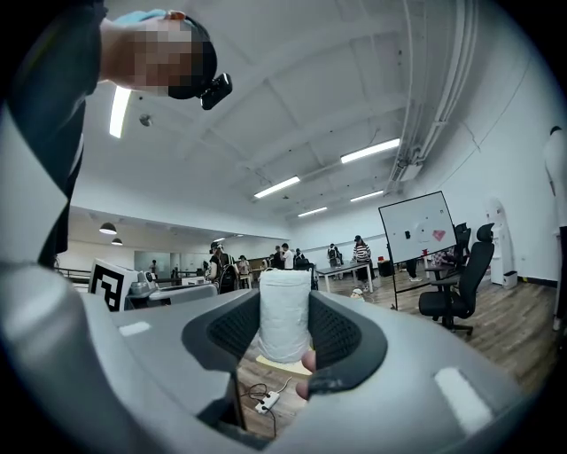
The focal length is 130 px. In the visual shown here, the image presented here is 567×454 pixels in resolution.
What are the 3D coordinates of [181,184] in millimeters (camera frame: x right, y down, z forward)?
(-2612, -1027, 2775)

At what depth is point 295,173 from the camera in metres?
3.75

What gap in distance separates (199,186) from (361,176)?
4898 mm

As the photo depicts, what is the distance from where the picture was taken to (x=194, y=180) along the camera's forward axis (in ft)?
10.21

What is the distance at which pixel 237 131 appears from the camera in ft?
7.56

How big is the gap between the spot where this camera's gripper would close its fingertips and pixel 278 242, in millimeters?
6008

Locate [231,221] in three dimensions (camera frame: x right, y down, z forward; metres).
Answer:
(-1.648, -0.143, 3.918)

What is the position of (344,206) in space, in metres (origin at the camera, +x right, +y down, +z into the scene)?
(2.498, -0.845, 5.425)

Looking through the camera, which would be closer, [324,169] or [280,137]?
[280,137]

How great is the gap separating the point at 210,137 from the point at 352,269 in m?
4.13

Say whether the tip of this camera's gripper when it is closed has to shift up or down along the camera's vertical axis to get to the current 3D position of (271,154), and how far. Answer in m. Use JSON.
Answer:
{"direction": "up", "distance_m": 1.641}

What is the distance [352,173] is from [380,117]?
187.5 centimetres

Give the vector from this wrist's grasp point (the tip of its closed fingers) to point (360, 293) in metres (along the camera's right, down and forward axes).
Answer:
(0.424, 0.328, 0.541)

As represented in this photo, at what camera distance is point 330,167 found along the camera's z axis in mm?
3286

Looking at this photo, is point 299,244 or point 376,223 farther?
point 299,244

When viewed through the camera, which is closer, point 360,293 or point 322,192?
point 360,293

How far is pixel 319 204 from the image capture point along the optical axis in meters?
5.29

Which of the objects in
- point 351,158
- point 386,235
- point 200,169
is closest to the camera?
point 386,235

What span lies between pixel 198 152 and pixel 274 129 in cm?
177.9

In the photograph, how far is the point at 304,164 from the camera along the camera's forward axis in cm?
342.5

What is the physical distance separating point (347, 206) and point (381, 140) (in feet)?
10.23

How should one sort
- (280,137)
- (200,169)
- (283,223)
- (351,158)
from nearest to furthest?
(351,158), (280,137), (200,169), (283,223)

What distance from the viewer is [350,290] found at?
3.19 meters

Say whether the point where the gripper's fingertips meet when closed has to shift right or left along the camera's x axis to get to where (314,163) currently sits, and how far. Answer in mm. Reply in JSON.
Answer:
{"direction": "right", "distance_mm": 781}

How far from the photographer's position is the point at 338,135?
98.94 inches

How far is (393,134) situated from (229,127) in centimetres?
367.3

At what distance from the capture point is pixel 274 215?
19.011ft
